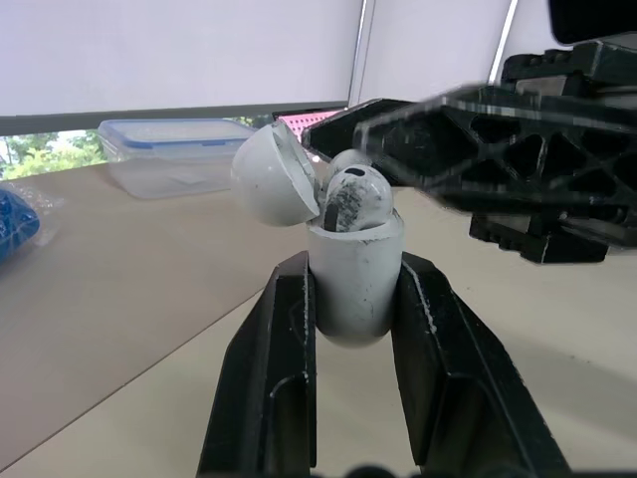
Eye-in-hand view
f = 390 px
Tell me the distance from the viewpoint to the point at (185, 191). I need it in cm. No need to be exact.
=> 49 centimetres
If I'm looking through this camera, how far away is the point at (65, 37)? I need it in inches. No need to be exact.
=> 23 inches
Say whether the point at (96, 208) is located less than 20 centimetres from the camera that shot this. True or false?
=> False
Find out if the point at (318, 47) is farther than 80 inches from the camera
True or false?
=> False
